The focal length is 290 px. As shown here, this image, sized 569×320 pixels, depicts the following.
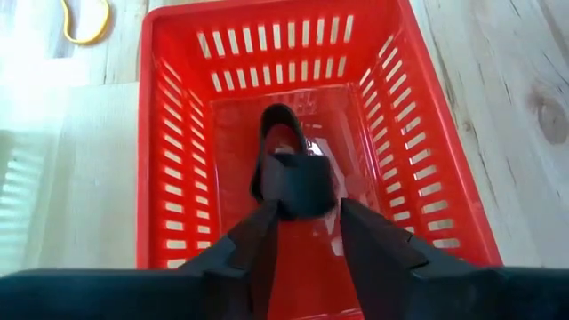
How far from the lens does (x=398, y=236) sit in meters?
0.074

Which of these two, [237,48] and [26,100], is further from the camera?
[26,100]

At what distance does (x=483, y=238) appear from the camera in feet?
0.305

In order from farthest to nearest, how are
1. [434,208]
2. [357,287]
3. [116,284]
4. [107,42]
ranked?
1. [107,42]
2. [434,208]
3. [357,287]
4. [116,284]

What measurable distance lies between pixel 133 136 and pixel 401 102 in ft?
0.478

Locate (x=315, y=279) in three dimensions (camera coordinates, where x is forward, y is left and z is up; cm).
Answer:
(14.0, -1.4, -5.7)

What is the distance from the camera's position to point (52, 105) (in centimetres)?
17.2

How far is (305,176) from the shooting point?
0.116 meters

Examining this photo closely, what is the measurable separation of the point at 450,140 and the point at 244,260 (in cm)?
8.5

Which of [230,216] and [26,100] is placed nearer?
[230,216]

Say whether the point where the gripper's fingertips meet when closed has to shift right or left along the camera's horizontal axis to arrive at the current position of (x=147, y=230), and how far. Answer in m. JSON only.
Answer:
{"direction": "left", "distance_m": 0.056}

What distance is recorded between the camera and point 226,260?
0.200 feet

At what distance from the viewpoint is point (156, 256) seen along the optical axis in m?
0.095

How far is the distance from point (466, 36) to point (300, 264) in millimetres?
177

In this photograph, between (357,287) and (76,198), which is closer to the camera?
(357,287)

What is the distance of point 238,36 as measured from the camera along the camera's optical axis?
137mm

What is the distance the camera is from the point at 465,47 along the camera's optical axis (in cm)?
18.3

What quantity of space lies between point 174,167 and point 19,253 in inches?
4.21

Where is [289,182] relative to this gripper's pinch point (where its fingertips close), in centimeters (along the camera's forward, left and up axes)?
(0.6, 0.9, 1.1)

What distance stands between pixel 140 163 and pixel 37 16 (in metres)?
0.179

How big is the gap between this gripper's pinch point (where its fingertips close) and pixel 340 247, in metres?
0.045

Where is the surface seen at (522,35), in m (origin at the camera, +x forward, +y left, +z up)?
(0.186, -0.154, 0.083)

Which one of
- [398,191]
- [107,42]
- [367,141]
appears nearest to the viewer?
[398,191]

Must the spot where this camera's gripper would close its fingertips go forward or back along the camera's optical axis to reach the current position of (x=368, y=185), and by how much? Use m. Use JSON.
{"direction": "forward", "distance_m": 0.045}

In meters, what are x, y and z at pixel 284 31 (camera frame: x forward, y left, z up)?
(0.139, 0.001, 0.063)

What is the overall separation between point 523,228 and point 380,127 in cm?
9.2

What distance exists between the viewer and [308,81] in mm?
169
